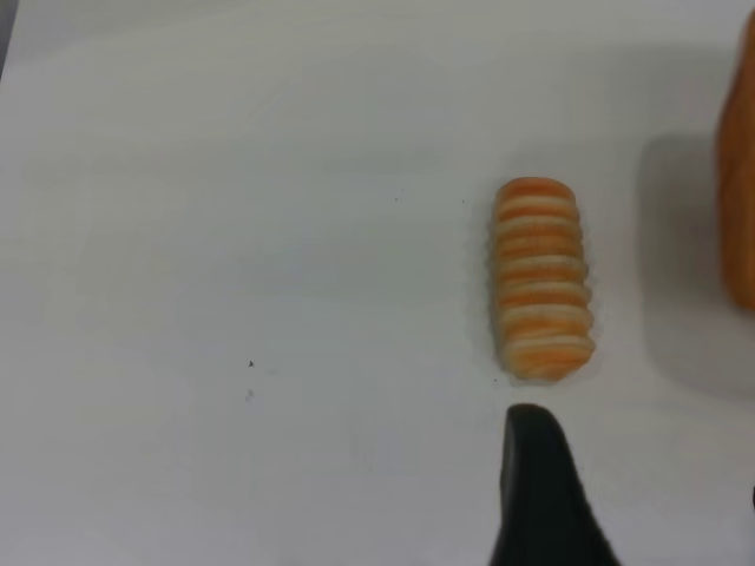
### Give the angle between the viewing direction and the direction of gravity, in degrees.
about 24 deg

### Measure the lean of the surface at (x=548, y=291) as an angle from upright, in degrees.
about 85 deg

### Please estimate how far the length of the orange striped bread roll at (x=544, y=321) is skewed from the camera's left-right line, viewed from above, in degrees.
about 88 deg

